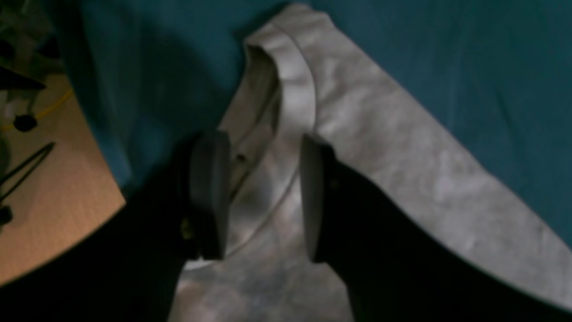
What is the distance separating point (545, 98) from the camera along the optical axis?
157 mm

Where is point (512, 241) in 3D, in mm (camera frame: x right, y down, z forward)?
(108, 39, 150)

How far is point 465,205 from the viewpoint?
0.513 feet

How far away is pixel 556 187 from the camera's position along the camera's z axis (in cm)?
15.0

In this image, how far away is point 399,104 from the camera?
0.558 ft

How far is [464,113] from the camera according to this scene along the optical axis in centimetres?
16.3

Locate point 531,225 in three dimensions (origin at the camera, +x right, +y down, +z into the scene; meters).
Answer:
(0.117, 0.031, 0.150)

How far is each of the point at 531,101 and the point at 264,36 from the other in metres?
0.146

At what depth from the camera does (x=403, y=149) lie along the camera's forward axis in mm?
165

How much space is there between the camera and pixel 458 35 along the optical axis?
0.169 meters

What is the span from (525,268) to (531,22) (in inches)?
4.87

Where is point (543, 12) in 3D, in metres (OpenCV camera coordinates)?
(0.131, -0.076, 0.162)

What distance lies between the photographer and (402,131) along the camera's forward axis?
167 millimetres

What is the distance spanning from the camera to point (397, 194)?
0.527ft

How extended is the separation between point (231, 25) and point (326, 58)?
0.067 meters

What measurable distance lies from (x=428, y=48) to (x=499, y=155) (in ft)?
0.220

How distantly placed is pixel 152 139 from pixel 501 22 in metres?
0.212

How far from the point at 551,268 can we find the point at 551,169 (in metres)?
0.047
